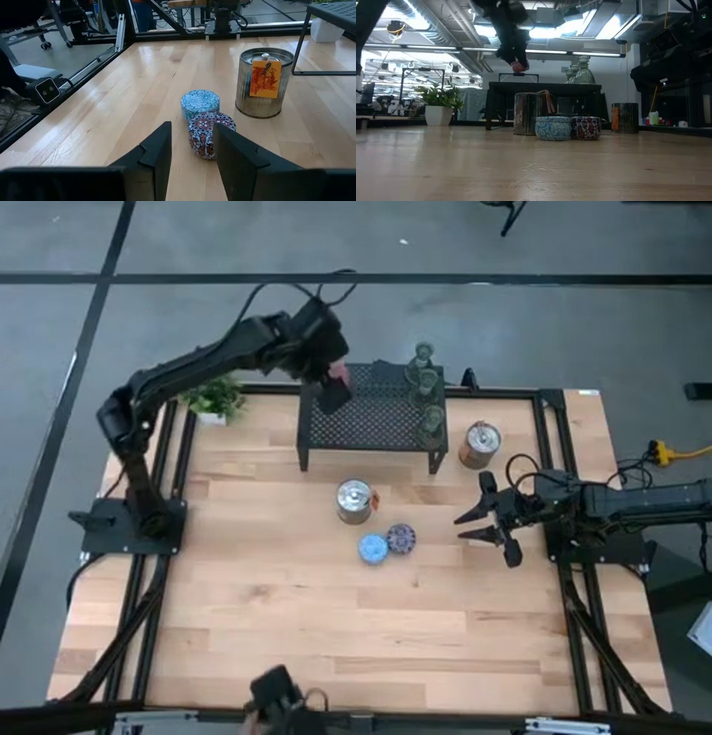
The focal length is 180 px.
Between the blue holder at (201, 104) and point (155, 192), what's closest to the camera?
Point (155, 192) is in front.
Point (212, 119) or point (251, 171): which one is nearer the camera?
Point (251, 171).
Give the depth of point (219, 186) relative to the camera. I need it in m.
Estimated at 0.207 meters.
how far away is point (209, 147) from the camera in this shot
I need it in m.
Somewhere near 0.217 meters.
